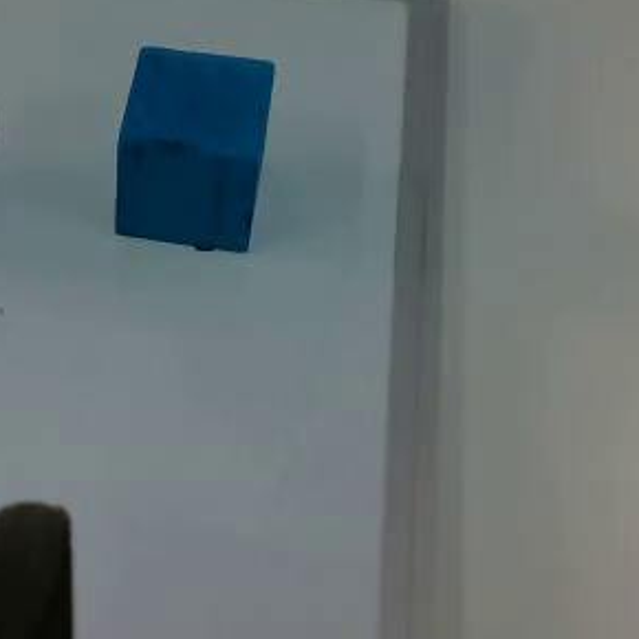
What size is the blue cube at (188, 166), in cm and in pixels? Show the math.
True span ≈ 6.9 cm
Endpoints: (178, 242), (203, 55)
Span in pixels = sqrt((203 - 178)^2 + (242 - 55)^2) = 189 px
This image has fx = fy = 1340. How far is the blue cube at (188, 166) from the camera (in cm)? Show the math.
Depth = focal length * true span / span in pixels = 1340 * 6.9 / 189 = 48.9 cm
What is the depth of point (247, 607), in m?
0.40
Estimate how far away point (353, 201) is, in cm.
50.9
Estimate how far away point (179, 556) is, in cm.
41.2
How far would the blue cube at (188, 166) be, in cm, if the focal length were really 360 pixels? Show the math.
Depth = focal length * true span / span in pixels = 360 * 6.9 / 189 = 13.1 cm
